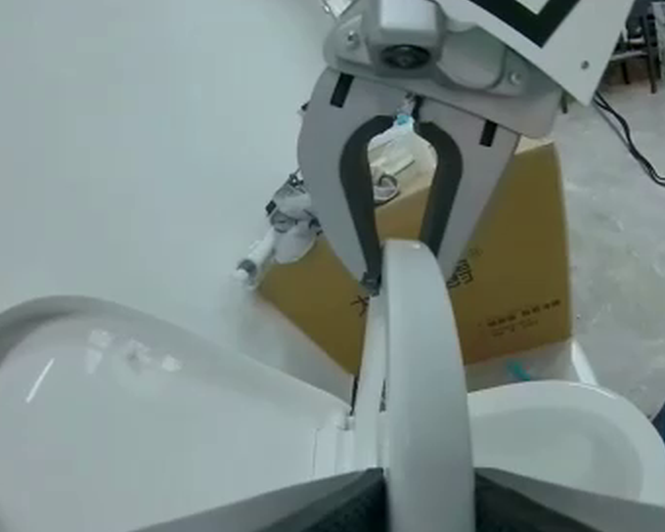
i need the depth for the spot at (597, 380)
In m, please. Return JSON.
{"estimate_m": 0.565}

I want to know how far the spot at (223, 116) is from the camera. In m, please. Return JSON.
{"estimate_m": 1.036}

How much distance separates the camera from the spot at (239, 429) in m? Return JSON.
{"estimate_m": 0.402}

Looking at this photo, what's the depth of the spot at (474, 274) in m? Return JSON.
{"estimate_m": 0.659}

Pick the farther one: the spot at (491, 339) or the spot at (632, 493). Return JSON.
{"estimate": "spot at (491, 339)"}

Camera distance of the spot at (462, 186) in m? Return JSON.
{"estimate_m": 0.135}

